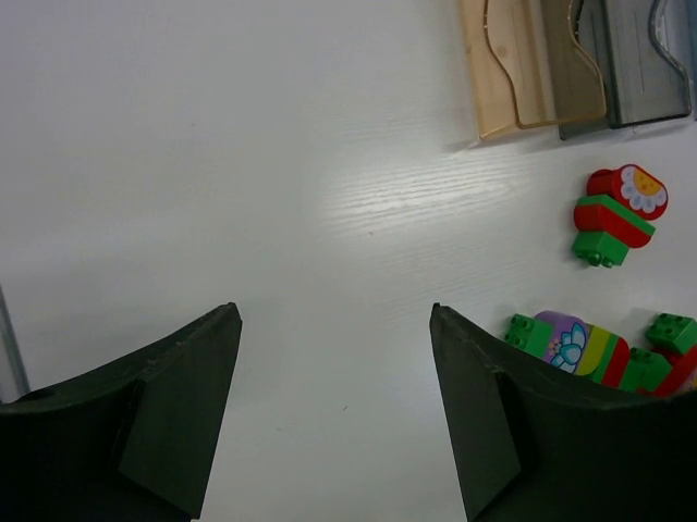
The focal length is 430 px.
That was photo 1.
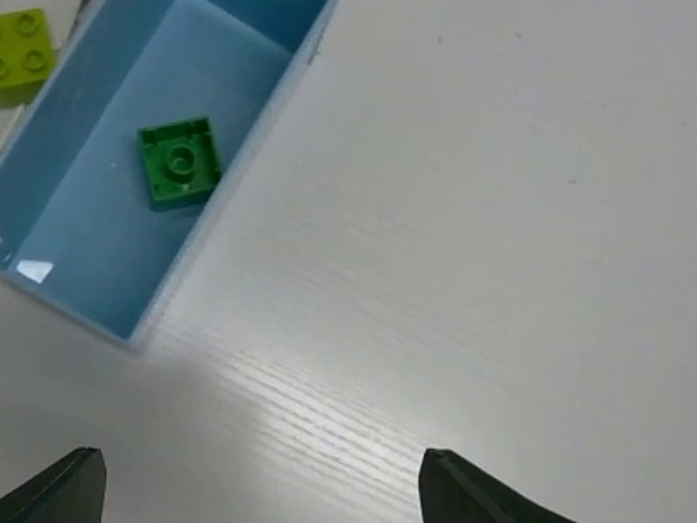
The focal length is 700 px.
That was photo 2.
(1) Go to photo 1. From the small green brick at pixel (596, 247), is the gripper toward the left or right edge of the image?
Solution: left
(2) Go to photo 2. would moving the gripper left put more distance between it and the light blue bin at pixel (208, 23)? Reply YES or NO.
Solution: NO
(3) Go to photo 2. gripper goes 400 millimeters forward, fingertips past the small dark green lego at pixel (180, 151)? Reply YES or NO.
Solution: YES
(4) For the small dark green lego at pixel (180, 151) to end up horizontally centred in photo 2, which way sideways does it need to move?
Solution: right
